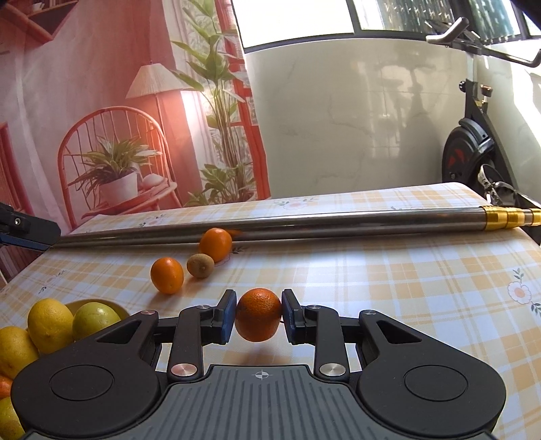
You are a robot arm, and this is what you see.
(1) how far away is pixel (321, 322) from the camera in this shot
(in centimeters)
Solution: 8.4 centimeters
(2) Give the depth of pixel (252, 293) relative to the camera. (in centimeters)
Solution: 12.6 centimeters
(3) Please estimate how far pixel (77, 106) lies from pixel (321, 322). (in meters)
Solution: 0.878 meters
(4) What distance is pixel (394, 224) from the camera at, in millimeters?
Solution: 244 millimeters
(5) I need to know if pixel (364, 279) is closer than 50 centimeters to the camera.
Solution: Yes
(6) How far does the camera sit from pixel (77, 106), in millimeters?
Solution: 559 millimeters
